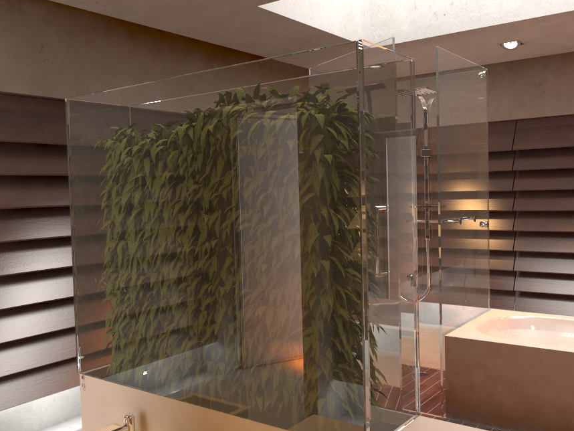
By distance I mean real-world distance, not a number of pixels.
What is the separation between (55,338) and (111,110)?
74.4 inches

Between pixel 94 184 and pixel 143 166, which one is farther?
pixel 94 184

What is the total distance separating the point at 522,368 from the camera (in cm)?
328

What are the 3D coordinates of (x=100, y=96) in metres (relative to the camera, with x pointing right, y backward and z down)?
(-0.76, -2.40, -0.48)

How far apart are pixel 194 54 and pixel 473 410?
3.22m

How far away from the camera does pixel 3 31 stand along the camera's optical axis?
339 cm

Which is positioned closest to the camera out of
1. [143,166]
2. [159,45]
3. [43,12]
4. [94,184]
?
[143,166]

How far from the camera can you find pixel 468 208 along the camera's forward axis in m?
3.90

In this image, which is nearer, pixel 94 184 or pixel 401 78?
pixel 401 78

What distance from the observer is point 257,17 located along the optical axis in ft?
12.5

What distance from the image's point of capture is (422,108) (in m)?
4.48

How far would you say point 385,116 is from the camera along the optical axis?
5.91 feet

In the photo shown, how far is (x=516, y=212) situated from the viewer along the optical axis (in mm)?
5682

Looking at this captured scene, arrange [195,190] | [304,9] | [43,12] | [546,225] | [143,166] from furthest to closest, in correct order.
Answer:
[546,225], [304,9], [43,12], [143,166], [195,190]

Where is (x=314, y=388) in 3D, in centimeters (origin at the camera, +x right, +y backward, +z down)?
(8, -185, 54)

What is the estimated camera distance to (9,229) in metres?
3.37

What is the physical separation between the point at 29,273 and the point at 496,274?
425 cm

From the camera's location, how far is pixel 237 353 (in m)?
2.03

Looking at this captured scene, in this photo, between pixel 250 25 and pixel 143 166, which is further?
pixel 250 25

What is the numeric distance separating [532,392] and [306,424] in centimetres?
191

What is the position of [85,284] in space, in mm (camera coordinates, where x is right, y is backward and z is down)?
(-860, -2523, 294)

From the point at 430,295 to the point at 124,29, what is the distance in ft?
9.65

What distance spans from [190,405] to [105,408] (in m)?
0.53
